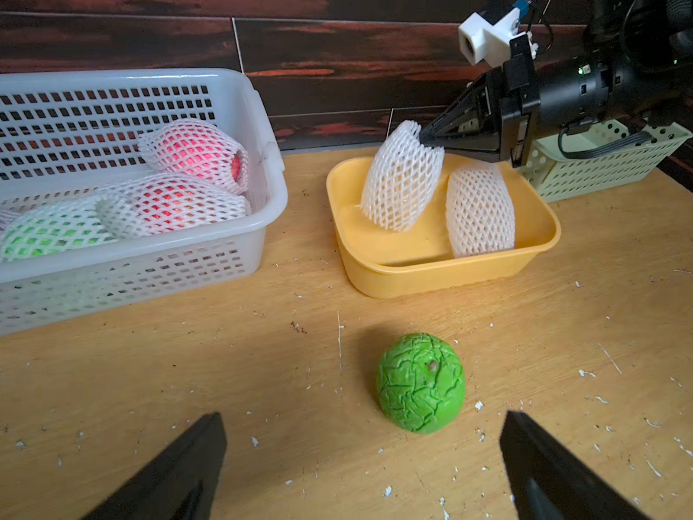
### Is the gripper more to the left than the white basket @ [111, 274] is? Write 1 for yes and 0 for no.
0

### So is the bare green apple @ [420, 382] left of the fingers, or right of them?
right

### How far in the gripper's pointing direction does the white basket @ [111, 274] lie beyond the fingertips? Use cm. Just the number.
13.2

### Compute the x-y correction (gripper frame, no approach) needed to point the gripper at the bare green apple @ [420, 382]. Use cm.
4.4 right / 7.5 down

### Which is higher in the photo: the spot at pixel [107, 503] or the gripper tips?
the gripper tips

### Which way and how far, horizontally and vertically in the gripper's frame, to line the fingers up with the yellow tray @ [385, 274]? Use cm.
2.5 right / 3.8 down

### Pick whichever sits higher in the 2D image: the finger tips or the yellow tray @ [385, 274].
the yellow tray @ [385, 274]

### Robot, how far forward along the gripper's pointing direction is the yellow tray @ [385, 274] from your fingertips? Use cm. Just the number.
16.6

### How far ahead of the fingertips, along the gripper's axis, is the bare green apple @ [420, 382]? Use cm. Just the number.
8.6

